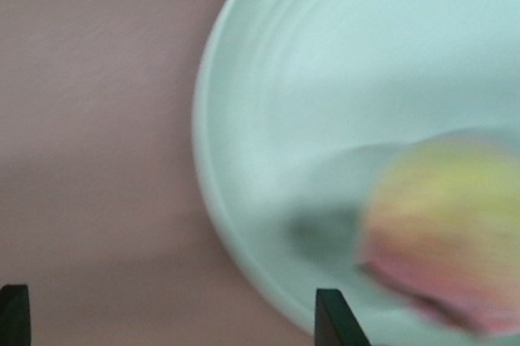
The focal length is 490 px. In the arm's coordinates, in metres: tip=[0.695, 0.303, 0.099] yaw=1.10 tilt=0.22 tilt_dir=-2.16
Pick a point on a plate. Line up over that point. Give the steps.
Plate: pixel (407, 8)
Spot straight below the gripper: (220, 227)
Gap right in the picture ≈ 0.088 m
Gap up in the picture ≈ 0.107 m
Picture right, in the arm's axes = (cos(yaw), sin(yaw)) = (cos(1.10), sin(1.10)) = (0.454, 0.891)
Picture up, in the arm's axes = (-sin(yaw), cos(yaw)) = (-0.891, 0.454)
Move = gap right × picture right + gap up × picture up = 0.088 × (0.454, 0.891) + 0.107 × (-0.891, 0.454) = (-0.055, 0.127) m
New position = tip + move = (0.695, 0.303) + (-0.055, 0.127) = (0.640, 0.430) m
Distance to move = √((-0.055)² + 0.127²) = 0.138 m
Lined up to begin with (within 0.02 m)? 0.138 ≥ 0.02, so no
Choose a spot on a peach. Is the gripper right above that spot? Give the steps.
Peach: pixel (469, 235)
Spot straight below the gripper: (220, 227)
Gap right in the picture ≈ 0.103 m
Gap up in the picture ≈ 0.013 m
Picture right, in the arm's axes = (cos(yaw), sin(yaw)) = (cos(1.10), sin(1.10)) = (0.454, 0.891)
Picture up, in the arm's axes = (-sin(yaw), cos(yaw)) = (-0.891, 0.454)
Move = gap right × picture right + gap up × picture up = 0.103 × (0.454, 0.891) + 0.013 × (-0.891, 0.454) = (0.035, 0.098) m
New position = tip + move = (0.695, 0.303) + (0.035, 0.098) = (0.730, 0.401) m
Distance to move = √(0.035² + 0.098²) = 0.104 m
Lined up (within 0.02 m)? 0.104 ≥ 0.02, so no
